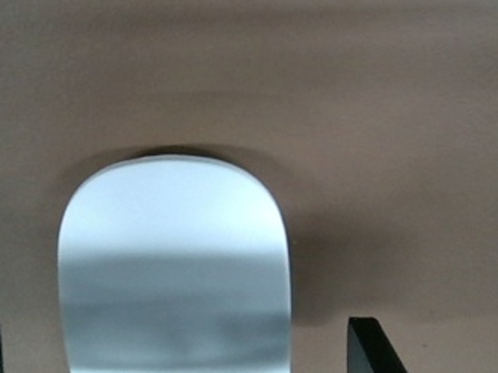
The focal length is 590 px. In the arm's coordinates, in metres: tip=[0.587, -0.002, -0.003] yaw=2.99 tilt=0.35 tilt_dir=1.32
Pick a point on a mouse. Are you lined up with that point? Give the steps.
Mouse: at (175, 307)
Where the gripper would land: (177, 330)
Error right in the image ≈ 0.001 m
Error up in the image ≈ 0.015 m
Image right, in the arm's axes = (cos(yaw), sin(yaw)) = (cos(2.99), sin(2.99)) = (-0.989, 0.151)
Image up, in the arm's axes = (-sin(yaw), cos(yaw)) = (-0.151, -0.989)
Move = error right × image right + error up × image up = 0.001 × (-0.989, 0.151) + 0.015 × (-0.151, -0.989) = (-0.003, -0.015) m
New position = tip + move = (0.587, -0.002) + (-0.003, -0.015) = (0.584, -0.017) m
Distance to move = √((-0.003)² + (-0.015)²) = 0.015 m
Lined up (within 0.02 m)? 0.015 < 0.02, so yes
